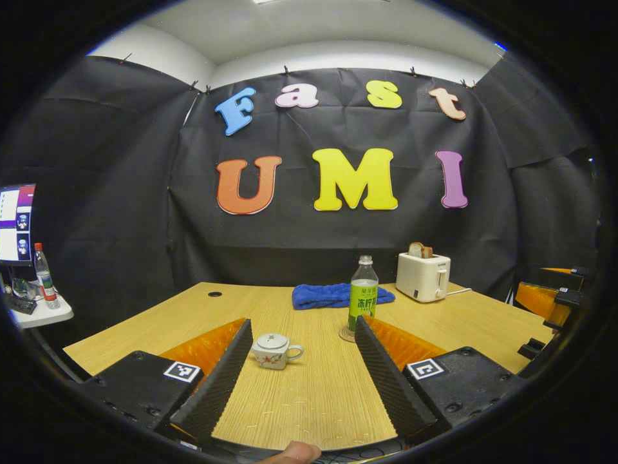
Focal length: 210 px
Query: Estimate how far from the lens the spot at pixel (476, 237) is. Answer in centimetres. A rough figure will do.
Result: Measured from the camera, the spot at pixel (476, 237) is 60 cm away.
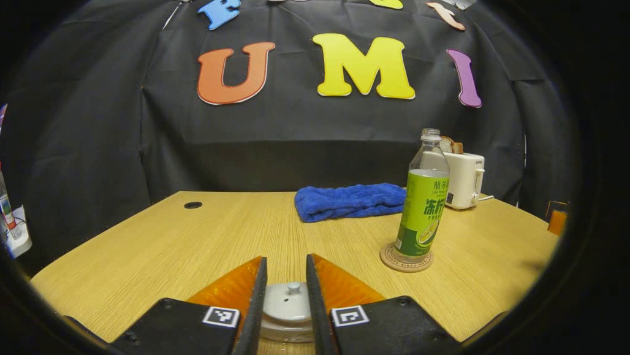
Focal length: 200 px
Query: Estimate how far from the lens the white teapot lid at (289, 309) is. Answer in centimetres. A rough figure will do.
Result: Measured from the camera, the white teapot lid at (289, 309) is 9 cm away.
